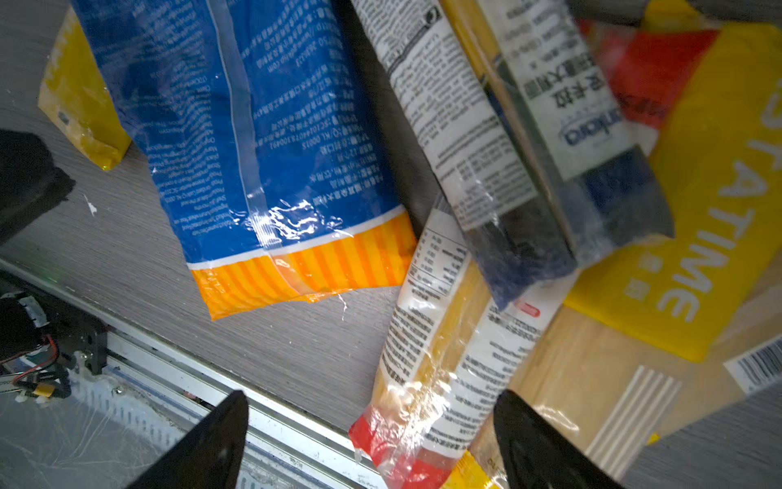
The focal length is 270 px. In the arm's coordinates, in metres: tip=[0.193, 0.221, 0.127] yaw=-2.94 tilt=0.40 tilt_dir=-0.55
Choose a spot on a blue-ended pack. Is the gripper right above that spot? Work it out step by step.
Blue-ended pack: at (240, 99)
Spot straight below the gripper: (409, 308)
Gap right in the picture ≈ -0.100 m
Gap up in the picture ≈ 0.115 m
Picture right, in the arm's axes = (cos(yaw), sin(yaw)) = (cos(-2.94), sin(-2.94)) = (-0.980, -0.200)
Picture up, in the arm's axes = (-sin(yaw), cos(yaw)) = (0.200, -0.980)
Move = gap right × picture right + gap up × picture up = -0.100 × (-0.980, -0.200) + 0.115 × (0.200, -0.980) = (0.121, -0.093) m
Goal = tip + move = (0.193, 0.221) + (0.121, -0.093) = (0.314, 0.128) m
Distance to move = √(0.121² + (-0.093)²) = 0.153 m
Lined up (within 0.02 m)? 0.153 ≥ 0.02, so no
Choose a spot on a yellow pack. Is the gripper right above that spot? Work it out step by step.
Yellow pack: at (74, 99)
Spot straight below the gripper: (409, 308)
Gap right in the picture ≈ -0.260 m
Gap up in the picture ≈ 0.131 m
Picture right, in the arm's axes = (cos(yaw), sin(yaw)) = (cos(-2.94), sin(-2.94)) = (-0.980, -0.200)
Picture up, in the arm's axes = (-sin(yaw), cos(yaw)) = (0.200, -0.980)
Move = gap right × picture right + gap up × picture up = -0.260 × (-0.980, -0.200) + 0.131 × (0.200, -0.980) = (0.281, -0.076) m
Goal = tip + move = (0.193, 0.221) + (0.281, -0.076) = (0.474, 0.145) m
Distance to move = √(0.281² + (-0.076)²) = 0.291 m
Lined up (within 0.02 m)? 0.291 ≥ 0.02, so no
